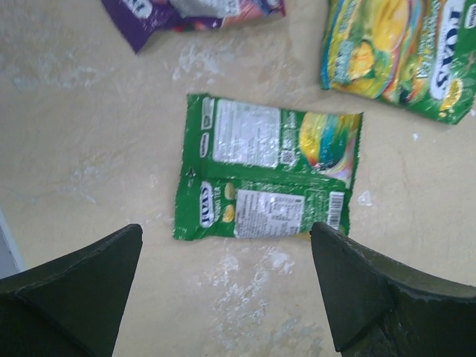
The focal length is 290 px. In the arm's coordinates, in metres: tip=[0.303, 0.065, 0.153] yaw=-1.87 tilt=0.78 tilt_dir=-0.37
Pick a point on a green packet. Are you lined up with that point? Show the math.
Green packet: at (268, 171)
Where the gripper would land, going straight down: (221, 202)
Error right in the picture ~ 0.041 m
Error up in the picture ~ 0.028 m
Picture right, in the arm's axes = (cos(yaw), sin(yaw)) = (cos(-1.87), sin(-1.87)) = (-0.295, -0.956)
Picture up, in the arm's axes = (-sin(yaw), cos(yaw)) = (0.956, -0.295)
Move = error right * picture right + error up * picture up = 0.041 * (-0.295, -0.956) + 0.028 * (0.956, -0.295) = (0.015, -0.047) m
New position = tip + move = (0.303, 0.065) + (0.015, -0.047) = (0.318, 0.018) m
Distance to move = sqrt(0.015**2 + (-0.047)**2) = 0.049 m
Lined up (within 0.02 m)? 0.049 >= 0.02, so no
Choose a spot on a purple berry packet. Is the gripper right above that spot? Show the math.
Purple berry packet: at (137, 18)
Where the gripper would land, going straight down: (221, 202)
Error right in the picture ~ -0.070 m
Error up in the picture ~ 0.157 m
Picture right, in the arm's axes = (cos(yaw), sin(yaw)) = (cos(-1.87), sin(-1.87)) = (-0.295, -0.956)
Picture up, in the arm's axes = (-sin(yaw), cos(yaw)) = (0.956, -0.295)
Move = error right * picture right + error up * picture up = -0.070 * (-0.295, -0.956) + 0.157 * (0.956, -0.295) = (0.171, 0.021) m
New position = tip + move = (0.303, 0.065) + (0.171, 0.021) = (0.474, 0.086) m
Distance to move = sqrt(0.171**2 + 0.021**2) = 0.172 m
Lined up (within 0.02 m)? 0.172 >= 0.02, so no
